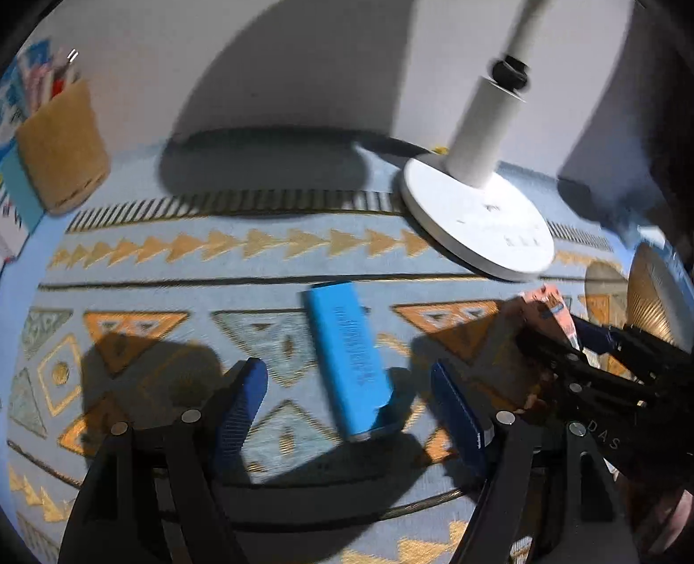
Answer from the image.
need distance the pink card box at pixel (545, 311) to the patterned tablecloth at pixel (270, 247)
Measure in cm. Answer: 18.4 centimetres.
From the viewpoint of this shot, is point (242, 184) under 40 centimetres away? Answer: Yes.
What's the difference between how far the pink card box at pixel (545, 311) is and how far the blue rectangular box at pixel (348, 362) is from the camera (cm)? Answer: 2.6 centimetres.
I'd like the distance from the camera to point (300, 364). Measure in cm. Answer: 12.6 centimetres.
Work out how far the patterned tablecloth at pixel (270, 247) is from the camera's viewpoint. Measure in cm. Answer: 16.5 centimetres.
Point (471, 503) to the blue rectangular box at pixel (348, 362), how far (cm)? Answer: 10.0 centimetres.
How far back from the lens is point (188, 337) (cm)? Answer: 12.2 centimetres.
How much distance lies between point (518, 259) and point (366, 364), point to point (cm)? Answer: 14.5 centimetres.
